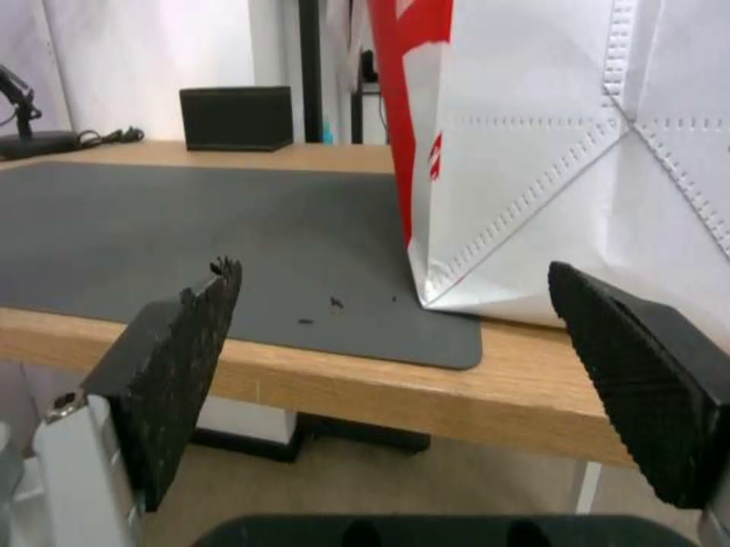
How far back from the lens is point <491, 523>, in centimetres? Number only.
Answer: 5.0
Order point <506, 254> and point <557, 83> by distance to the camera: which is closest?
Answer: point <557, 83>
Can you tell how far point <217, 466> is from the camera, in centimetres? Number only.
Answer: 118.6
How far off is point <422, 239> from point <217, 466>, in centimetres? Number only.
Answer: 116.2
which is nearer, point <490, 486> or point <578, 47>
Answer: point <578, 47>
